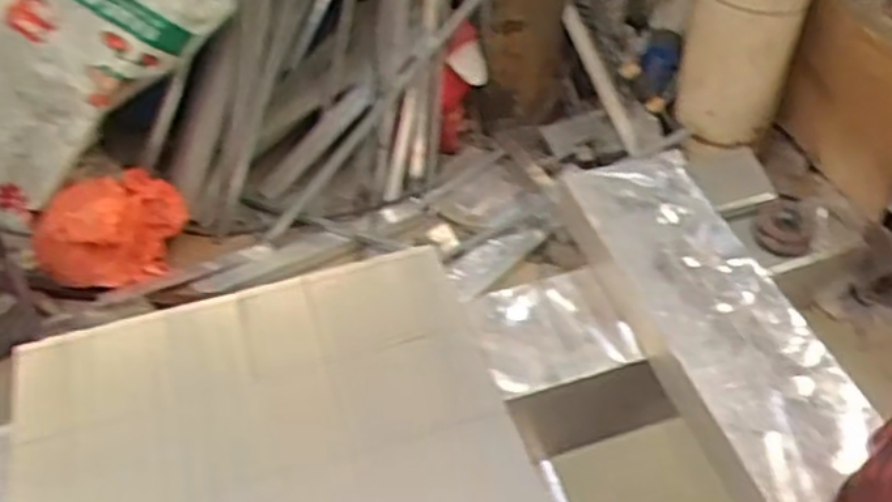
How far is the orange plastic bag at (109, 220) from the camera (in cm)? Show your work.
Edges: (32, 228), (183, 227)
Actual span ≈ 28.7 cm
Span in the image = √((183 − 32)² + (228 − 227)²) = 151 px
Focal length ≈ 880 px
Depth = focal length × actual span / span in the image = 880 × 28.7 / 151 = 167.3 cm
